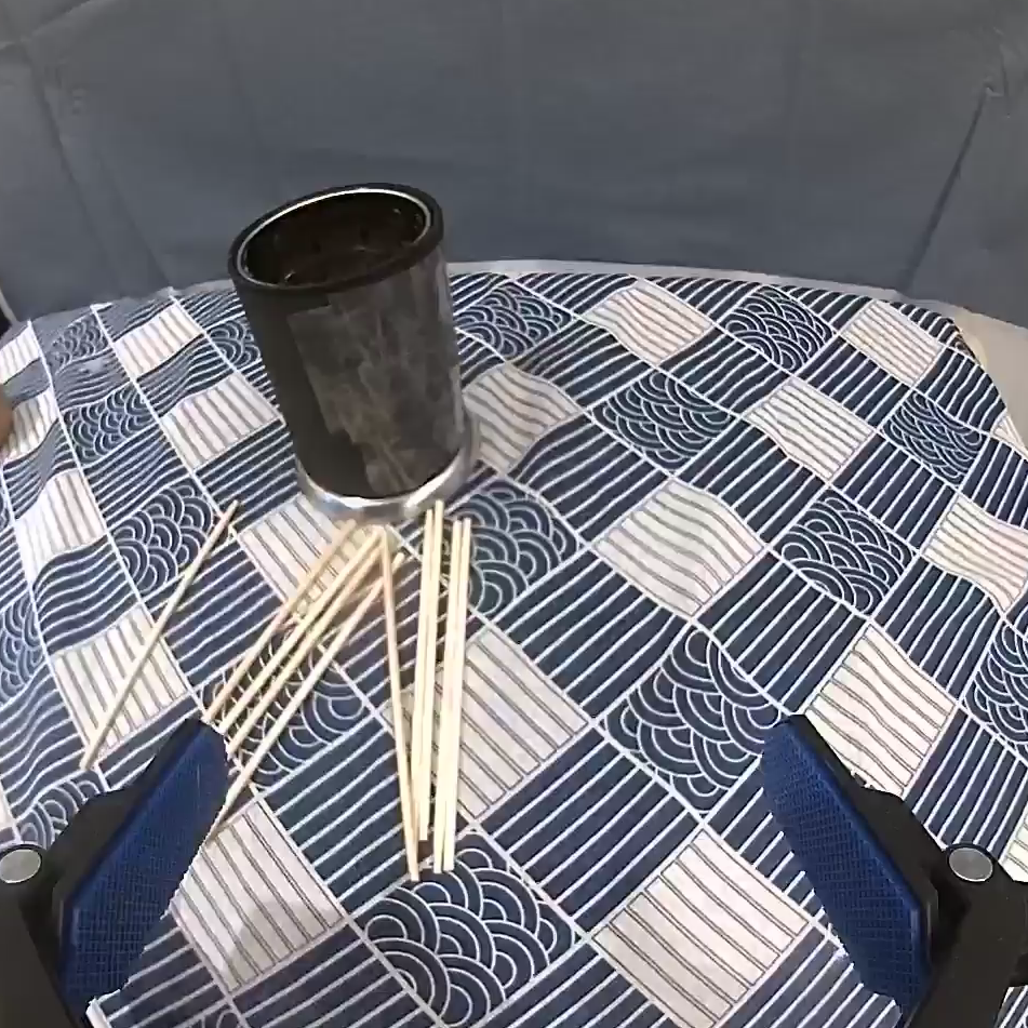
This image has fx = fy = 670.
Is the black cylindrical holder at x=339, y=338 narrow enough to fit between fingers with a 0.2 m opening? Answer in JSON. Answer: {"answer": true}
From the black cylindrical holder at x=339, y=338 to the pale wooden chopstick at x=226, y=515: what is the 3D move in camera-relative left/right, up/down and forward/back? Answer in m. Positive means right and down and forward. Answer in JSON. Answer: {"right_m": -0.099, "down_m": 0.076, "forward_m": 0.114}
